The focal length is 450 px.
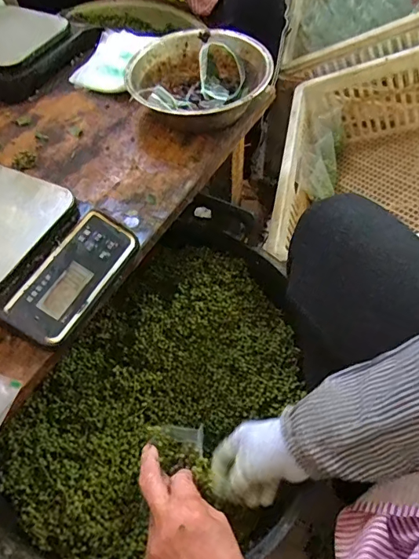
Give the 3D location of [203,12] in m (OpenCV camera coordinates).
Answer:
(-0.012, -0.567, 0.946)

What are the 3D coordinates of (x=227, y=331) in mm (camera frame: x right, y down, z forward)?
(25, 71, 609)

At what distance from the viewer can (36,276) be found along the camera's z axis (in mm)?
431

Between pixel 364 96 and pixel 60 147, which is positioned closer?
pixel 60 147

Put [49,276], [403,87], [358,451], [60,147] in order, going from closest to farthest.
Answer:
1. [358,451]
2. [49,276]
3. [60,147]
4. [403,87]

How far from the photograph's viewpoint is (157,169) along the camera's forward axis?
0.567 meters

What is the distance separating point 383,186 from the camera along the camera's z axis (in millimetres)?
849

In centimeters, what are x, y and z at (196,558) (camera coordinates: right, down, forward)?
(-1.0, 21.5, 34.4)

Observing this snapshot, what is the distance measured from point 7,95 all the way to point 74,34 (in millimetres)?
153

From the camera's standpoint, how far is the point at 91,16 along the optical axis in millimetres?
1034

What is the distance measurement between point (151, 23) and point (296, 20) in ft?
1.135

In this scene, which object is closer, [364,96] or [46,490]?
[46,490]

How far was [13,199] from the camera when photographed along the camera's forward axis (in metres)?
0.464

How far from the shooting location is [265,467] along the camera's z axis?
423 mm

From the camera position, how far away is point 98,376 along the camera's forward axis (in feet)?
2.100

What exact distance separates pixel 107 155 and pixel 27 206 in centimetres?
16.6

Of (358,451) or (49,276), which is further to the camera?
(49,276)

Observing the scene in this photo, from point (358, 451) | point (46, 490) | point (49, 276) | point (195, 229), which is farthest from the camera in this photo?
point (195, 229)

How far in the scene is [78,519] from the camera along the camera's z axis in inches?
18.84

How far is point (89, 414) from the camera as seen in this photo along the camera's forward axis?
1.908 ft

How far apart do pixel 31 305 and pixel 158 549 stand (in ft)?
0.778

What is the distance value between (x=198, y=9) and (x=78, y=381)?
806 mm

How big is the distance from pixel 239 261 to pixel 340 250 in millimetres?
209
